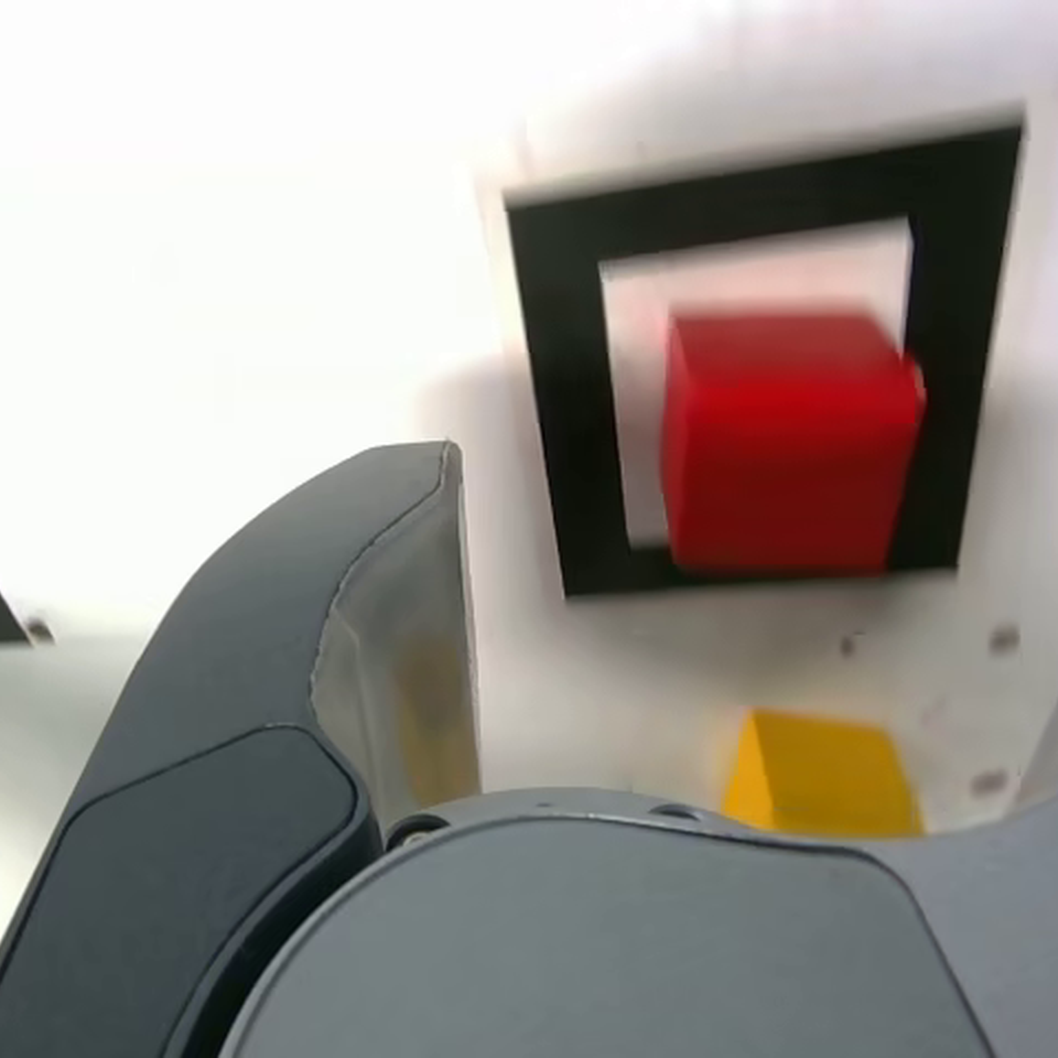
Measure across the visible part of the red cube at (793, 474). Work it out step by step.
Real size: about 5.2 cm
Opposite edges: (793, 316), (793, 571)
Apparent size = 571 - 316 = 255 px
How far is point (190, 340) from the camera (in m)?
0.204
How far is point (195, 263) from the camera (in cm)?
19.4
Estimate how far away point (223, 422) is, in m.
0.216
